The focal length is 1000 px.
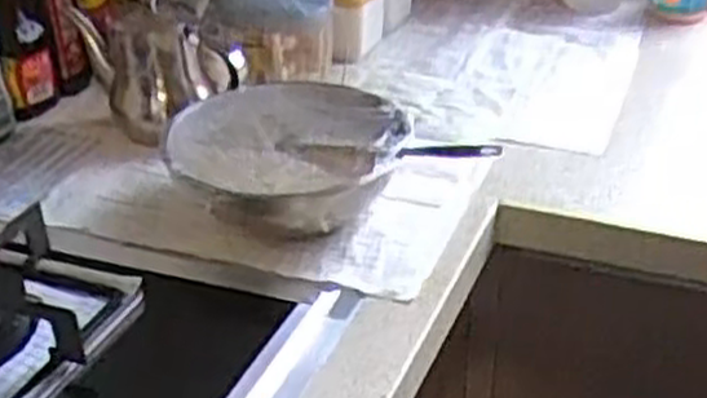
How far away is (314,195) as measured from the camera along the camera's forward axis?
828 millimetres

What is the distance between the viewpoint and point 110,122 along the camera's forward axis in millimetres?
1044

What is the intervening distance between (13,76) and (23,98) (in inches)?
1.02

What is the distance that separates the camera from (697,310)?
41.38 inches

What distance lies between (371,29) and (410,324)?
0.494 m

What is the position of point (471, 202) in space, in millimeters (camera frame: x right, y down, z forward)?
(109, 3, 922)

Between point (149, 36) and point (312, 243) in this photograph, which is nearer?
point (312, 243)

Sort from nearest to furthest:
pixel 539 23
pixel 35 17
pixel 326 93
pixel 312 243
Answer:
1. pixel 312 243
2. pixel 326 93
3. pixel 35 17
4. pixel 539 23

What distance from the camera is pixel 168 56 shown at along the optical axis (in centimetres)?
100.1

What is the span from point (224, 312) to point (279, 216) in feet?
0.300

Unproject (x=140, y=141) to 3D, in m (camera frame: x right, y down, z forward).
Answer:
(-0.216, -0.058, 1.033)

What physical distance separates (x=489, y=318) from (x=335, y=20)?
14.40 inches

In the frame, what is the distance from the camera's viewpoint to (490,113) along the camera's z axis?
1.091 m

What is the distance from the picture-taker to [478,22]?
1.256 m

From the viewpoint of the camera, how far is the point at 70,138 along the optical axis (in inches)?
40.92

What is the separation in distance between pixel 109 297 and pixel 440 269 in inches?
10.65

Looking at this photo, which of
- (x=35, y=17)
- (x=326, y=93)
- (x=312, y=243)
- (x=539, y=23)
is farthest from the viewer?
(x=539, y=23)

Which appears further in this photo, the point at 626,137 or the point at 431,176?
the point at 626,137

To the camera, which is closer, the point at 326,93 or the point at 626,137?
the point at 326,93

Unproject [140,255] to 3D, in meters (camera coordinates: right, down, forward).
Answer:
(-0.182, 0.049, 0.863)

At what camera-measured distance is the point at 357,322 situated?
30.84 inches

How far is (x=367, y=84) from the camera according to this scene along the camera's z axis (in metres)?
1.124

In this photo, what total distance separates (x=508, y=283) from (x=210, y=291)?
0.326 metres
